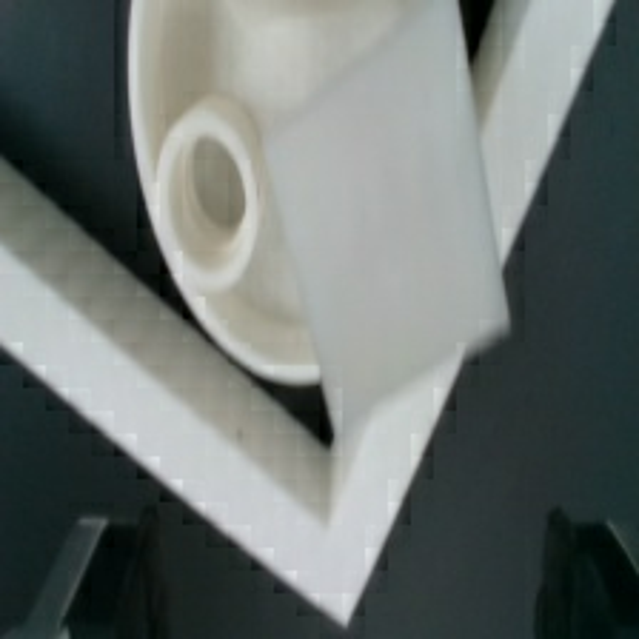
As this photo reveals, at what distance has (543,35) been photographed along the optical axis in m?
0.13

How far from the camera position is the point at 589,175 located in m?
0.17

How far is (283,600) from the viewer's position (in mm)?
218

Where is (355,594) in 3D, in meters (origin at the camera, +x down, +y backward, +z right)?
(0.062, -0.178, 0.012)

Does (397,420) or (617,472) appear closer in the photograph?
(397,420)

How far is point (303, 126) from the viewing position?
79 millimetres

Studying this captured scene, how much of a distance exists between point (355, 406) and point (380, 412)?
7.2 cm

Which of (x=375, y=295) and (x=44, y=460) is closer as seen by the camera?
(x=375, y=295)

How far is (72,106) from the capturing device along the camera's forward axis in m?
0.17

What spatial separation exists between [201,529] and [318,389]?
6.9 cm

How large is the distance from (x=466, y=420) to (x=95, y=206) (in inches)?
6.29

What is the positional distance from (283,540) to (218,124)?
0.294ft

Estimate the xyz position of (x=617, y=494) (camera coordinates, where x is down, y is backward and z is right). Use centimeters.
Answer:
(4.5, -19.9, 12.9)

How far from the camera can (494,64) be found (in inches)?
5.59

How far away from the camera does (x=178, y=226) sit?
0.491 feet

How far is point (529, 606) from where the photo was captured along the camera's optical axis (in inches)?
8.41

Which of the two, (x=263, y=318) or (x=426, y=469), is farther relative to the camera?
(x=426, y=469)

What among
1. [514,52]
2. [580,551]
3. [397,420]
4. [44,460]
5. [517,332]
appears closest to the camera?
[580,551]

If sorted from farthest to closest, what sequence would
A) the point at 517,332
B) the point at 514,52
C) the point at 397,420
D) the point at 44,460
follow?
the point at 44,460 → the point at 517,332 → the point at 397,420 → the point at 514,52

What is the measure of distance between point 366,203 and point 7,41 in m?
0.16

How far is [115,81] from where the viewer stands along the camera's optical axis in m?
0.17

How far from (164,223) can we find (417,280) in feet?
0.30

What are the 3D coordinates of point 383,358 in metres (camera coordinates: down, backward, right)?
(0.005, -0.087, 0.011)
